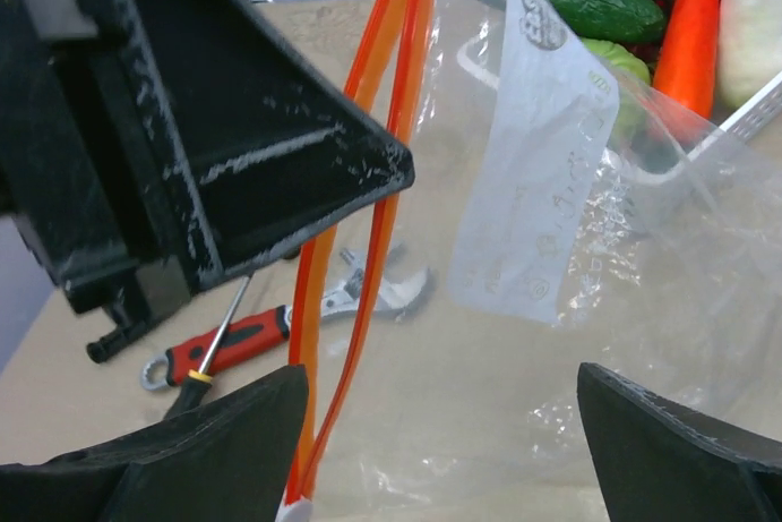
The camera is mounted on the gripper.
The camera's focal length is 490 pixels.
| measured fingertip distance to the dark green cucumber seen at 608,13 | 13 in |
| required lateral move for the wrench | left |
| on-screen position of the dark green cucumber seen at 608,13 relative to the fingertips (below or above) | above |
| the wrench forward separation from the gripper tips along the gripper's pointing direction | 7 in |
